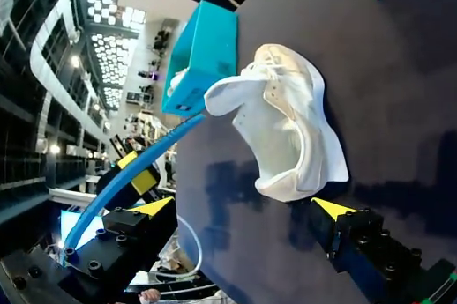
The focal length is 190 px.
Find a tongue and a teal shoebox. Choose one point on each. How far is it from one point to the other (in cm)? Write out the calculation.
Tongue: pixel (226, 95), depth ≈ 22.9 cm
Teal shoebox: pixel (205, 48), depth ≈ 45.9 cm
Offset in the image plane ≈ 20.1 cm
Depth offset = 45.9 - 22.9 = 23.0 cm
Straight-line distance = sqrt(offset in the image plane^2 + depth offset^2) = sqrt(20.1^2 + 23.0^2) = 30.5 cm
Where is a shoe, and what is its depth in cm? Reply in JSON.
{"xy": [277, 93], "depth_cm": 21.6}
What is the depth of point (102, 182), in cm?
21.6
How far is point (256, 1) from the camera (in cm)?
47.5
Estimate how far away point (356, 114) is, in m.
0.223
